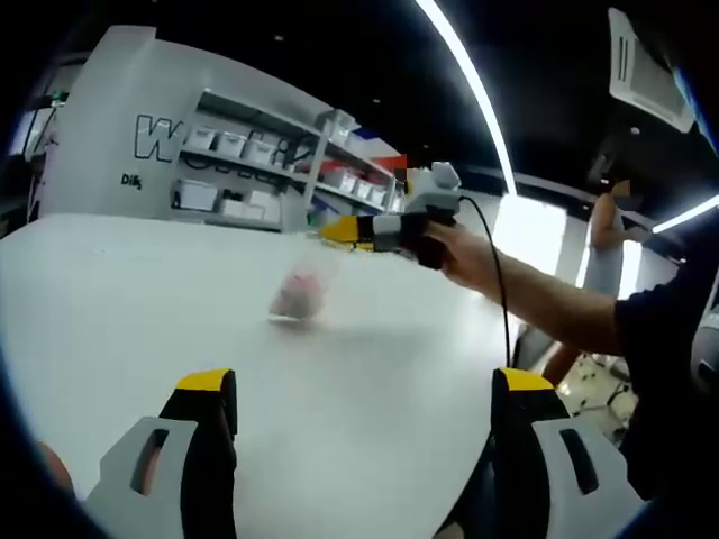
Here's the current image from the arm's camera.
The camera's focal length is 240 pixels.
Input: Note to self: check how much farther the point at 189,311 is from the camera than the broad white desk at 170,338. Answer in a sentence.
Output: It's 2.5 in farther away.
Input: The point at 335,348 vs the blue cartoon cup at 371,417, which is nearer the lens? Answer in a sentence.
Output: I don't see the blue cartoon cup anywhere in the frame.
